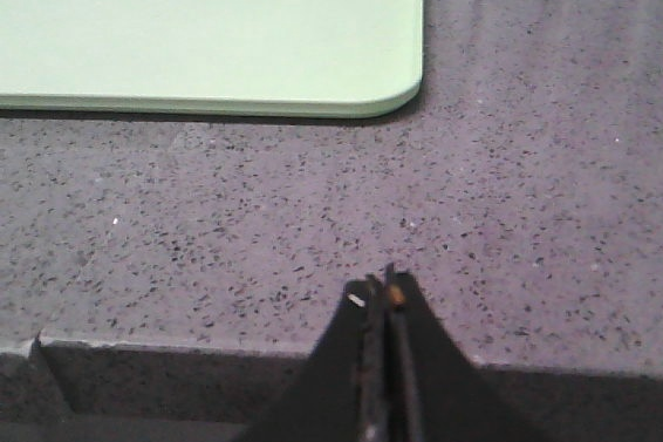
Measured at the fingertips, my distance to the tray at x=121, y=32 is 33 cm.
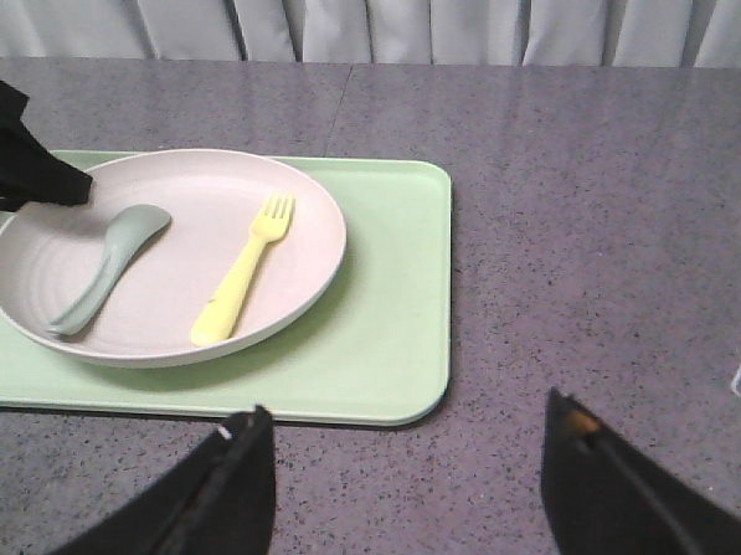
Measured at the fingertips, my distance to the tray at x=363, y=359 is 26 cm.
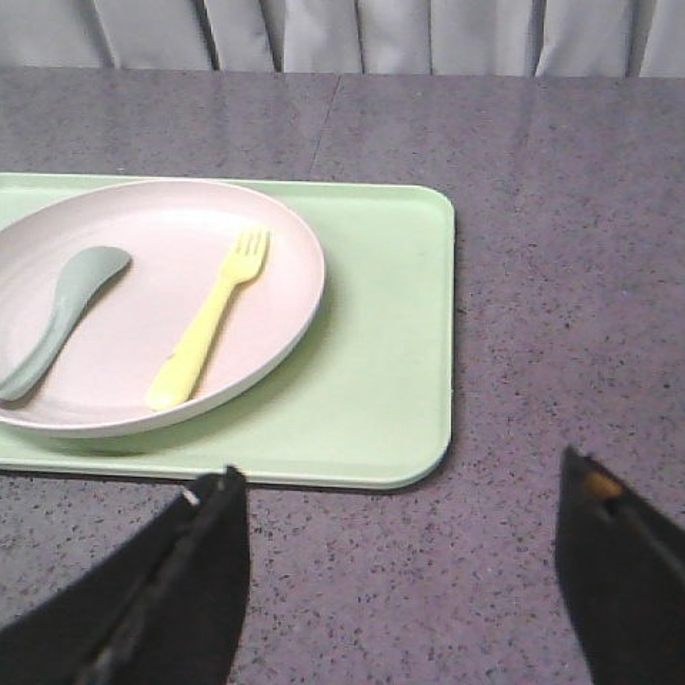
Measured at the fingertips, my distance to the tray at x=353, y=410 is 26 cm.
